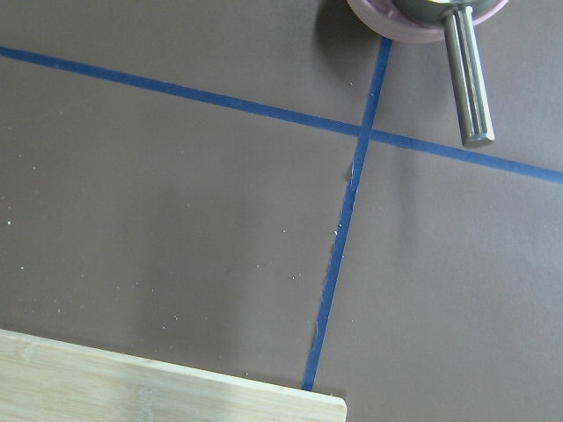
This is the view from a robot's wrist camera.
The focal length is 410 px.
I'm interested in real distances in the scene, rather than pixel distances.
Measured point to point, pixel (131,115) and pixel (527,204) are 37.3 cm apart.
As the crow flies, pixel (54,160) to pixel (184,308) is 18.0 cm.
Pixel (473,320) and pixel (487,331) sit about 1.6 cm from each other.
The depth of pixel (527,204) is 37.4 cm.
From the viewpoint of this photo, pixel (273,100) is 37.4 cm away.
